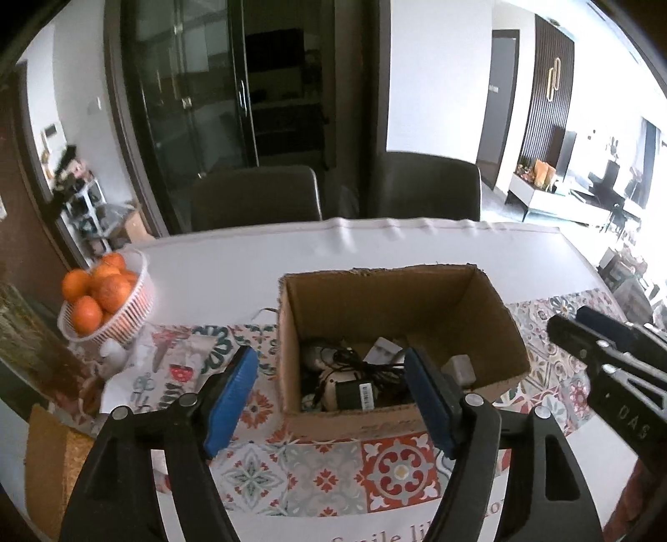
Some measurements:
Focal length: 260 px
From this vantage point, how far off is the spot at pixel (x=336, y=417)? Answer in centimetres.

about 17 centimetres

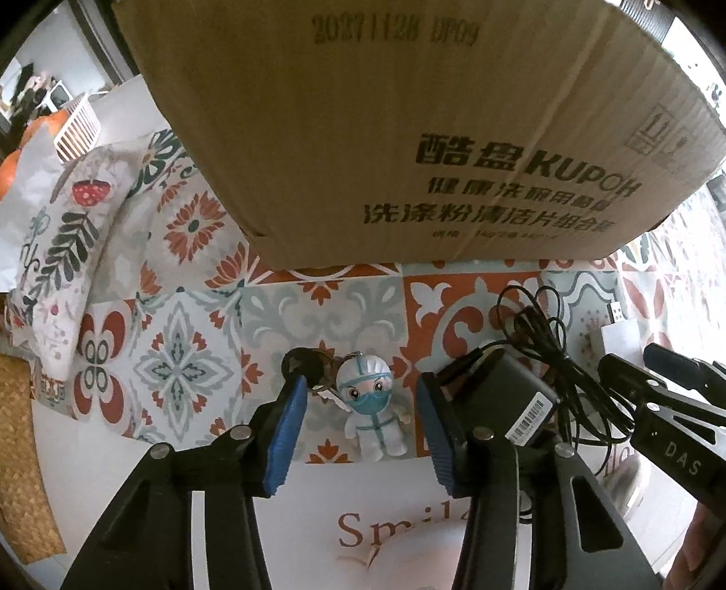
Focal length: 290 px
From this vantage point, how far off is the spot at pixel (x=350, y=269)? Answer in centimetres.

about 16 centimetres

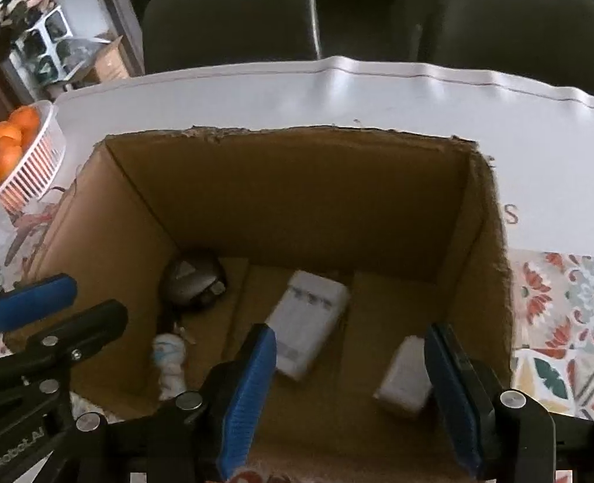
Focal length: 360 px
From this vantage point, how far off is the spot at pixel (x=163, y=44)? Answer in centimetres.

about 58 centimetres

